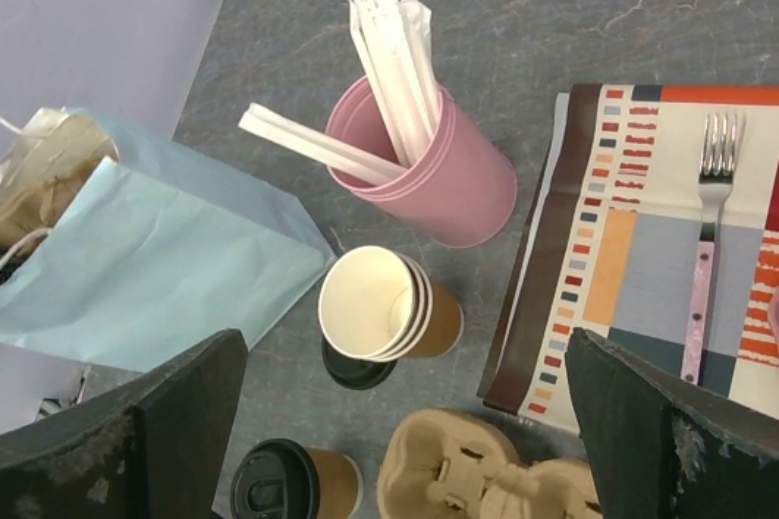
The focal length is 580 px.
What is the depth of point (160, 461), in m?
0.099
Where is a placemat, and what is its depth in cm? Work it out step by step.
Position in the image: (606, 257)
Opposite edges: (680, 367), (683, 87)
Span in pixels = sqrt((683 - 680)^2 + (367 - 87)^2) = 280 px
Actual span: about 22.9 cm
Depth = focal length * actual span / span in pixels = 580 * 22.9 / 280 = 47.4 cm
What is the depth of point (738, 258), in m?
0.426
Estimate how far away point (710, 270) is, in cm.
42.7
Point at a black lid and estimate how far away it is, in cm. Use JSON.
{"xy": [276, 487], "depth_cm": 46.2}
